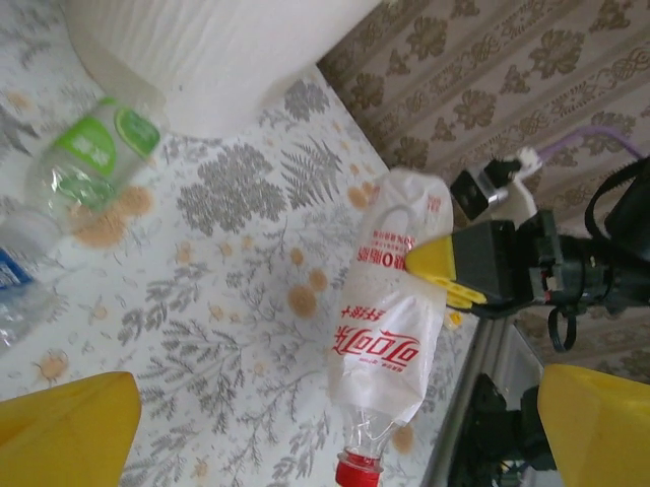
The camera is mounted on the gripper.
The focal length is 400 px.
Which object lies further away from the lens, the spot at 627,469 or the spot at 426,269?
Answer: The spot at 426,269
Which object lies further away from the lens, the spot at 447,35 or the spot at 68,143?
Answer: The spot at 447,35
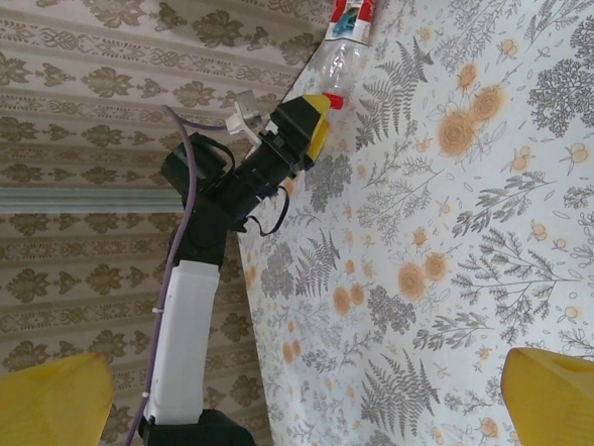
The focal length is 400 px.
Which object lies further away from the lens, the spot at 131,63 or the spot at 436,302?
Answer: The spot at 131,63
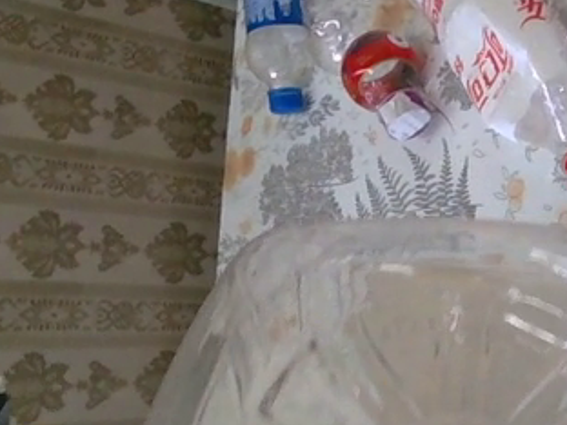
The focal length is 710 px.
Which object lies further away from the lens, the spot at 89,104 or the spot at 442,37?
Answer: The spot at 89,104
